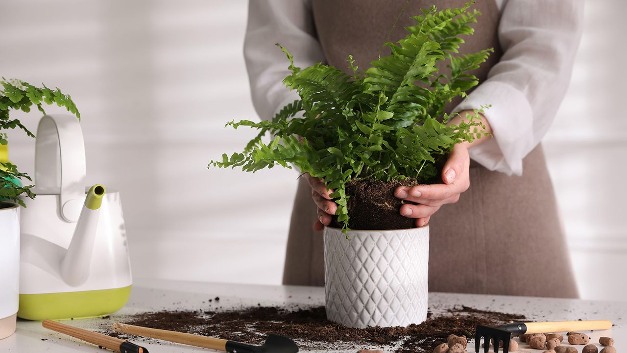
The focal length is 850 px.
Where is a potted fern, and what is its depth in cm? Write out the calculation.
Location: (375, 157)
Opposite edges: (345, 323), (415, 16)
Size in the image = √((415 − 345)² + (323 − 16)²) = 315 px
Physical size ≈ 38.9 cm
Distance from the camera = focal length × physical size ÷ size in the image = 850 × 38.9 ÷ 315 = 105.0 cm
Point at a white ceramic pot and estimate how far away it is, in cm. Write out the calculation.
Location: (376, 277)
Opposite edges: (325, 279), (427, 273)
Size in the image = √((427 − 325)² + (279 − 273)²) = 102 px
Physical size ≈ 12.8 cm
Distance from the camera = focal length × physical size ÷ size in the image = 850 × 12.8 ÷ 102 = 106.7 cm
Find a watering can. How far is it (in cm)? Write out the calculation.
Location: (70, 234)
Opposite edges: (60, 115), (78, 316)
Size in the image = √((78 − 60)² + (316 − 115)²) = 202 px
Physical size ≈ 26.6 cm
Distance from the camera = focal length × physical size ÷ size in the image = 850 × 26.6 ÷ 202 = 111.9 cm
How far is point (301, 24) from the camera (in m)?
1.594
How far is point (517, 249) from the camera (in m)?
1.471
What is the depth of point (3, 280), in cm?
101.7
